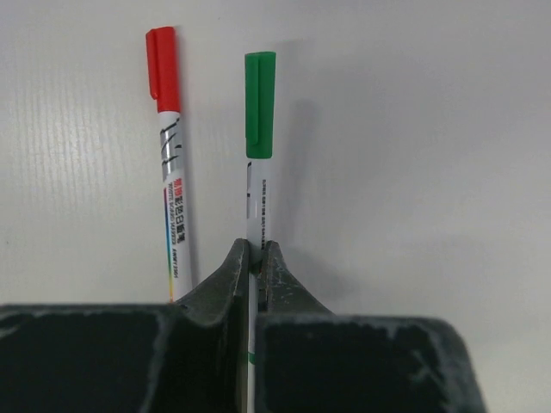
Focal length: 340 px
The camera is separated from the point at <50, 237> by 16 centimeters.
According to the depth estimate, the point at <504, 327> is 18 centimeters from the camera.
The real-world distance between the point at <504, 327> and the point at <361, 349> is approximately 19 centimeters.
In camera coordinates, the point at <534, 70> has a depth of 18 centimeters.
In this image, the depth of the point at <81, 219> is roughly 16 centimeters.
